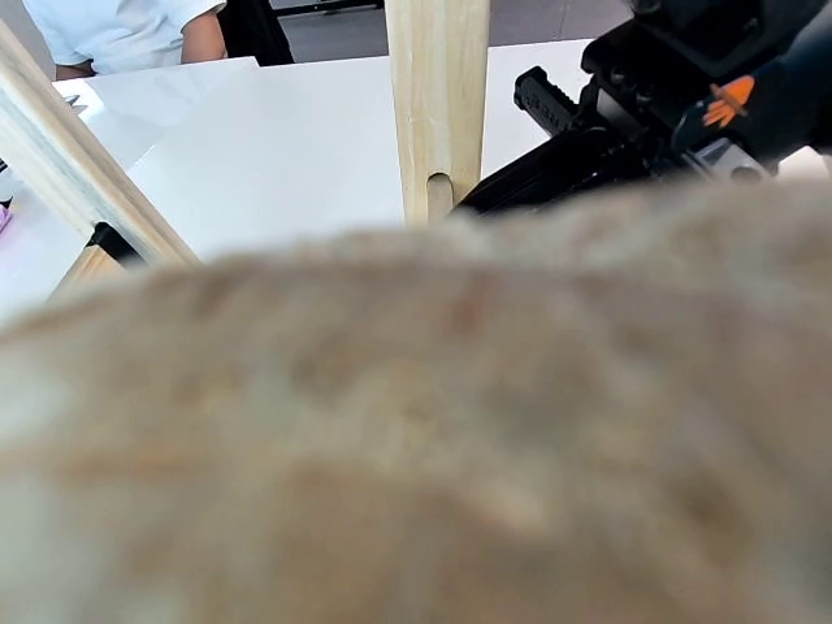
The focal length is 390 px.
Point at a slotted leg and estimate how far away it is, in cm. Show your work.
Location: (440, 104)
Edges: (395, 112), (484, 112)
Apparent size = 484 - 395 = 89 px
Physical size ≈ 3.1 cm
Distance = focal length × physical size / apparent size = 390 × 3.1 / 89 = 13.6 cm
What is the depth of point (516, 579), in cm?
4.9
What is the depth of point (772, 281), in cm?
8.1
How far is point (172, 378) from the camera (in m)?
0.082
